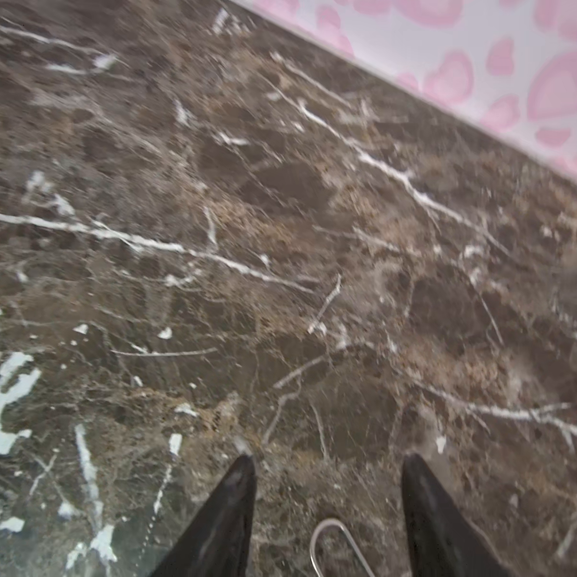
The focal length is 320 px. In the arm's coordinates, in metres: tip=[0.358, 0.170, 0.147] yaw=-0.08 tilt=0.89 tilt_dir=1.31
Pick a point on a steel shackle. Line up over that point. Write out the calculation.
Steel shackle: pixel (332, 545)
Where the gripper would land: (279, 455)
Error right in the picture ≈ 0.037 m
Error up in the picture ≈ -0.050 m
Picture right, in the arm's axes = (cos(yaw), sin(yaw)) = (cos(-0.08), sin(-0.08)) = (0.997, -0.080)
Picture up, in the arm's axes = (-sin(yaw), cos(yaw)) = (0.080, 0.997)
Move = error right × picture right + error up × picture up = 0.037 × (0.997, -0.080) + (-0.050) × (0.080, 0.997) = (0.033, -0.053) m
Target = tip + move = (0.358, 0.170) + (0.033, -0.053) = (0.391, 0.117) m
Length of the move = √(0.033² + (-0.053)²) = 0.062 m
Already lined up (within 0.02 m)? 0.062 ≥ 0.02, so no
